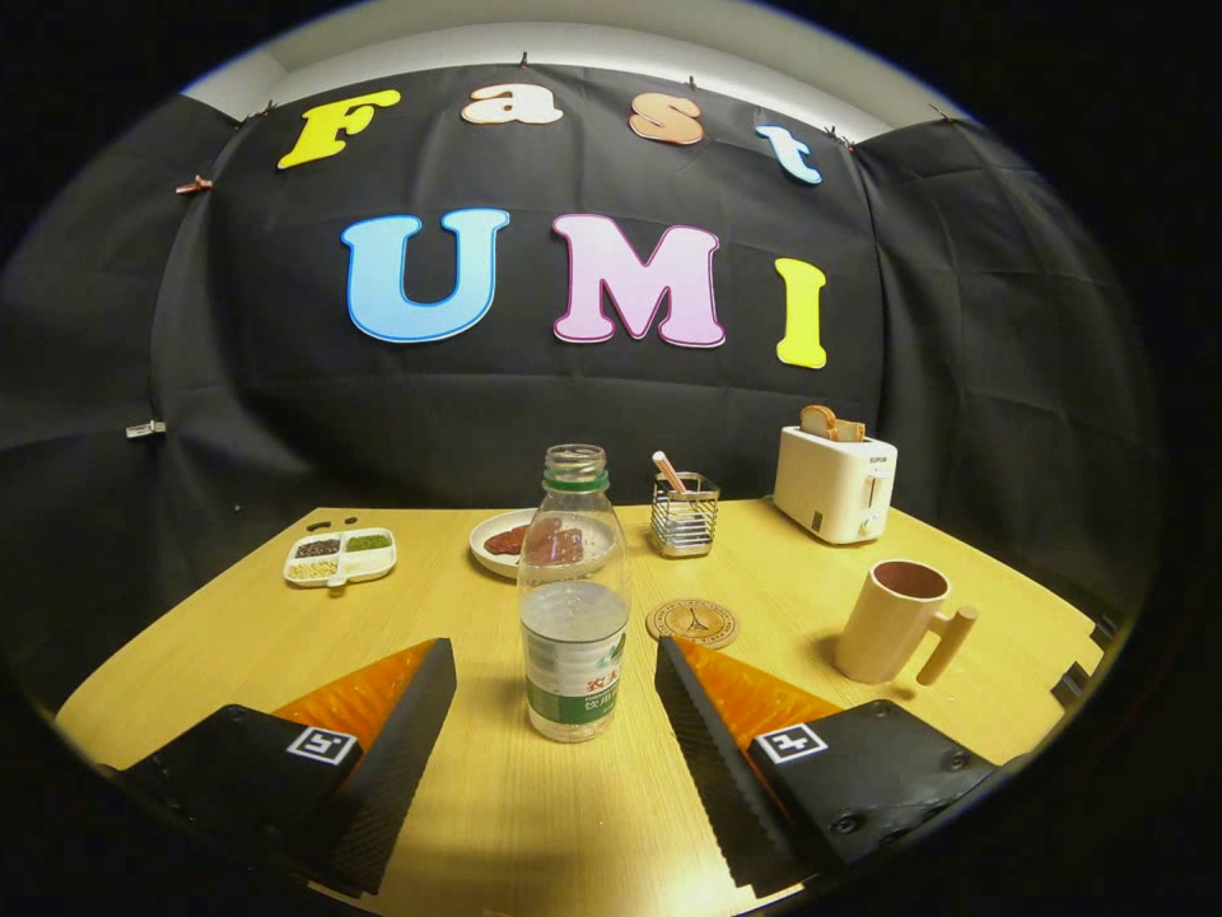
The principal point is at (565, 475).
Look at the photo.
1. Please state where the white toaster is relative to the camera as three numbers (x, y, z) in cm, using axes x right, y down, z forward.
38.9, 0.0, 51.9
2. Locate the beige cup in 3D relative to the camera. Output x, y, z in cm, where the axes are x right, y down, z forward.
24.3, 10.1, 21.7
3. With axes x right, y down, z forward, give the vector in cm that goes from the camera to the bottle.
0.3, 4.0, 18.7
